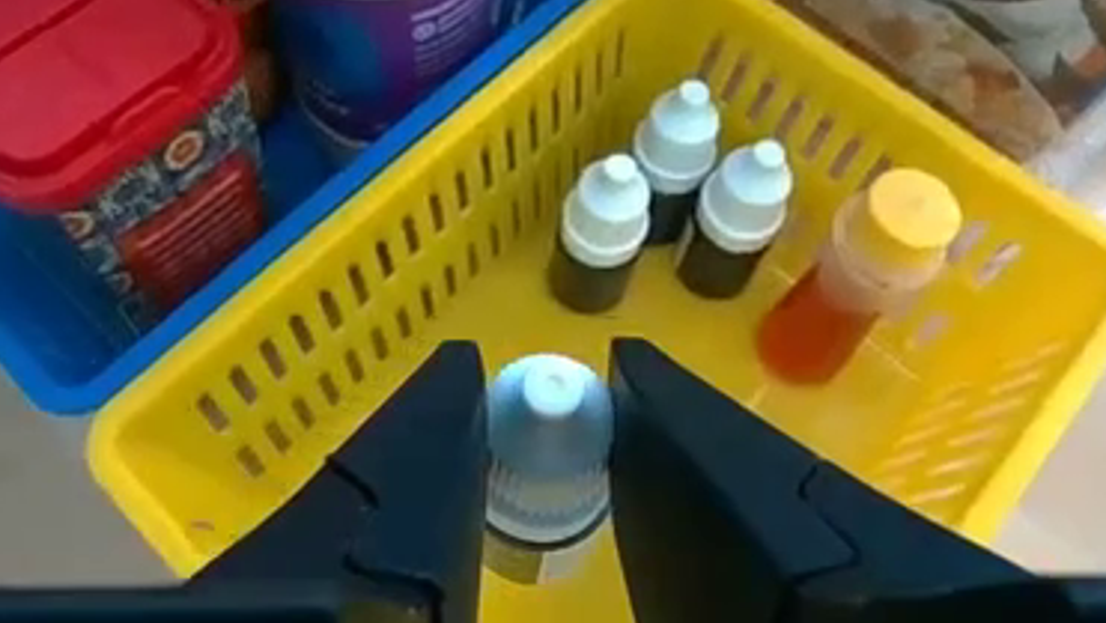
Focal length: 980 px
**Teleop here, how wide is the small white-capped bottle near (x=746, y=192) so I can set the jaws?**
1.6cm.

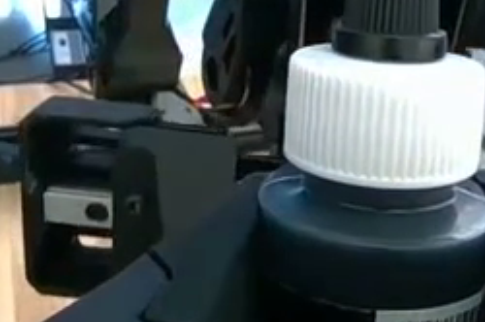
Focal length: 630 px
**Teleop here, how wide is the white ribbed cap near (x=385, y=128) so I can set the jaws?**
1.6cm.

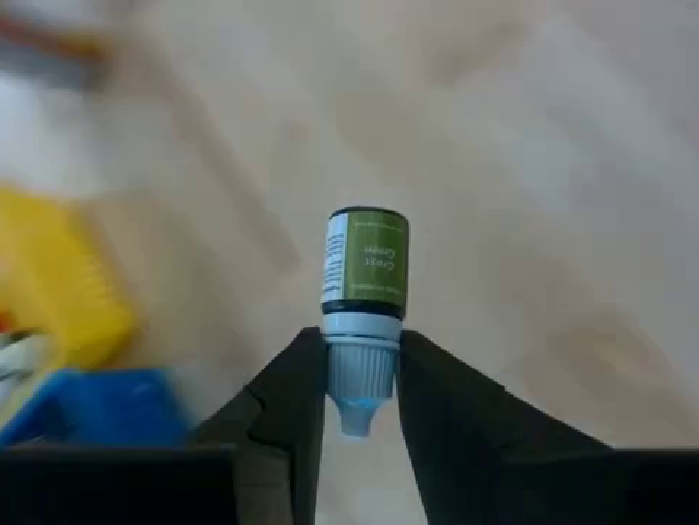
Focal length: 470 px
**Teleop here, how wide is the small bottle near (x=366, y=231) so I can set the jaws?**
1.7cm.

